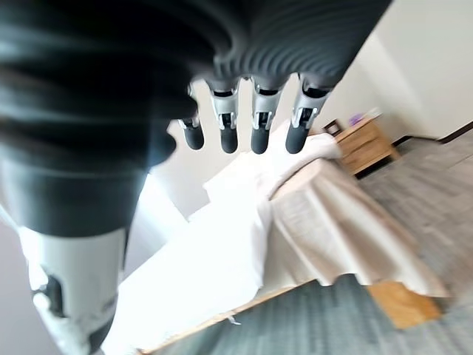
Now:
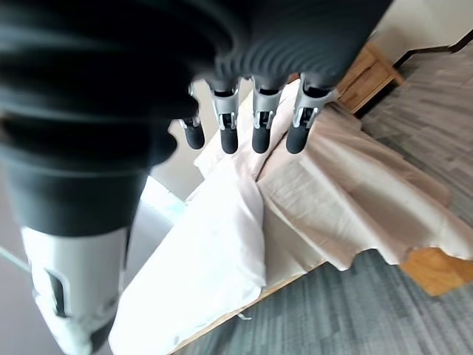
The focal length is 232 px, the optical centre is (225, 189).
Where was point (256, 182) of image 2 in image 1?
[269, 201]
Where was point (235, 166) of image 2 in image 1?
[254, 187]
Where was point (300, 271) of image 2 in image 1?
[291, 284]
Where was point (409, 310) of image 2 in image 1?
[377, 339]
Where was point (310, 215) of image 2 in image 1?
[306, 235]
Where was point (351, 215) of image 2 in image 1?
[338, 240]
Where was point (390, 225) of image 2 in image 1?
[367, 256]
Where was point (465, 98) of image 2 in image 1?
[446, 179]
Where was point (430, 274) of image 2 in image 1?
[396, 307]
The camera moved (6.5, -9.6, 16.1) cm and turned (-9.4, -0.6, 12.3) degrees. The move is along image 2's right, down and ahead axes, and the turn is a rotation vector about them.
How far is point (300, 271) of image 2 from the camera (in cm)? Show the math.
Match in image 1: (291, 284)
Lens distortion: small
With the camera's turn undone = (291, 284) rotated by (9.4, 0.6, -12.3) degrees = (305, 227)
Disparity in y = 227 - 271 = -44 px
Pixels from centre = 227 - 189 = 38 px
Depth = (focal length · move down - pixels from centre · move ahead) / disparity = (232 · (-9.6) - 38 · 16.1) / (-44) = (-2227.2 - 611.8) / (-44) = -2839 / (-44) = 64.5 cm
